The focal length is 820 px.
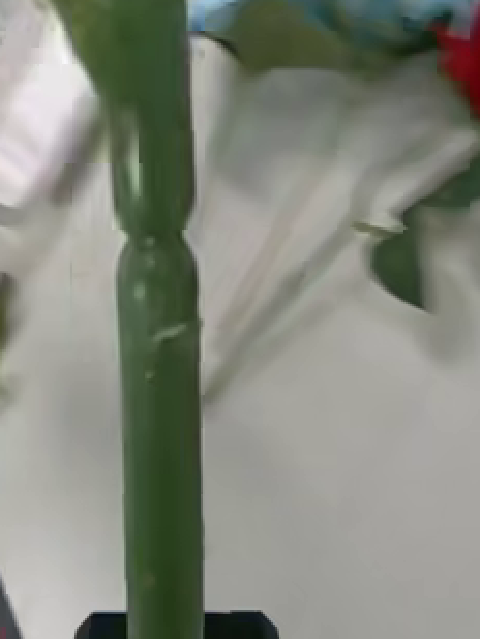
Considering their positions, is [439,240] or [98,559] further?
[98,559]

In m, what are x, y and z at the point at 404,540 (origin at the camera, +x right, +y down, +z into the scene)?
(0.074, 0.100, 0.395)

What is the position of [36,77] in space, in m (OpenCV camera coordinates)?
(-0.232, -0.277, 0.890)

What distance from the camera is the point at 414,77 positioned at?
0.485m

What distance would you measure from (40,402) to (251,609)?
290mm

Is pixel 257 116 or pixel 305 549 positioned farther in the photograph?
pixel 257 116

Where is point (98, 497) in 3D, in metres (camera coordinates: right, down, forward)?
(-0.098, 0.121, 0.569)

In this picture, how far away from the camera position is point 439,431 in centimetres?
39.9

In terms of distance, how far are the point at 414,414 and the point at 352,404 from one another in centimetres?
3.9

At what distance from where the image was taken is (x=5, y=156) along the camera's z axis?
2.846 ft

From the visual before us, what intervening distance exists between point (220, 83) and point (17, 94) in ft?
1.228

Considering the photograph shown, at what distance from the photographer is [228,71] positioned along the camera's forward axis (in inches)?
24.89

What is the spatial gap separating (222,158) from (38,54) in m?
0.427

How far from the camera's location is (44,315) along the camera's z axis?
2.325 ft

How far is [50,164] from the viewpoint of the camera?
0.718 m

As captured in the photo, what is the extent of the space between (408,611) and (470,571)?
3.5cm

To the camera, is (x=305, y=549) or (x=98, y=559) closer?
(x=305, y=549)

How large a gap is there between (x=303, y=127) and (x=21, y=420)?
13.29 inches

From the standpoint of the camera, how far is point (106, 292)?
0.647m

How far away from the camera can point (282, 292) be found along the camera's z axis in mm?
505

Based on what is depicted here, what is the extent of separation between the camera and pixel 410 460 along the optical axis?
0.405 m
